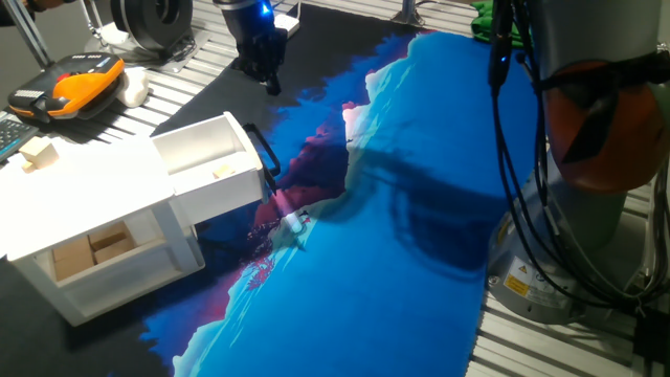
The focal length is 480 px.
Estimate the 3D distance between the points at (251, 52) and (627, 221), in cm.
58.9
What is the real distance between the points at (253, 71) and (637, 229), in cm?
60.2
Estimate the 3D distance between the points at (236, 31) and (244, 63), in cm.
4.9
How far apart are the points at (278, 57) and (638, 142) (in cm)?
54.8
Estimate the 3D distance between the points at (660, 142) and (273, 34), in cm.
56.0
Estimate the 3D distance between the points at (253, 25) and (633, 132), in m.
0.515
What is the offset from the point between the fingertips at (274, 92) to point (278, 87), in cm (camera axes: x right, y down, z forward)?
0.9, -0.7, -1.1
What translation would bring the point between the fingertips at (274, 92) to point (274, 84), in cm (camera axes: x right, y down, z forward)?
0.3, -1.0, -2.3
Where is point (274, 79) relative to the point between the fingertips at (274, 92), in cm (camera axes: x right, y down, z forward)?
0.3, -1.9, -2.0
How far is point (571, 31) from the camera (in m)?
0.468
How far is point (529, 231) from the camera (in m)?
0.687
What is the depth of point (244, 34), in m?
0.724
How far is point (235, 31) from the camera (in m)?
0.728
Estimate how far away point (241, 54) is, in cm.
74.5
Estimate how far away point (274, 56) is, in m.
0.790
